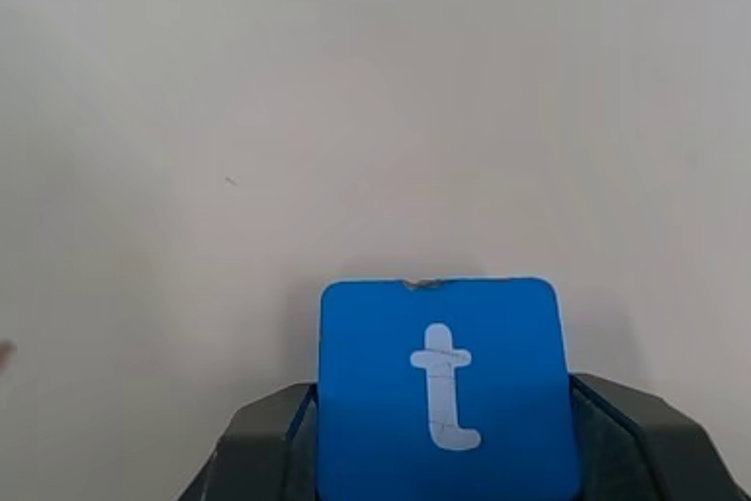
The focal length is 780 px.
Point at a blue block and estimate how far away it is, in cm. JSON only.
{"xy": [444, 415], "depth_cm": 9.2}
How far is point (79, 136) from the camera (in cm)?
12.3
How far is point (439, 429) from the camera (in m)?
0.092
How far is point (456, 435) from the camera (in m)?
0.092
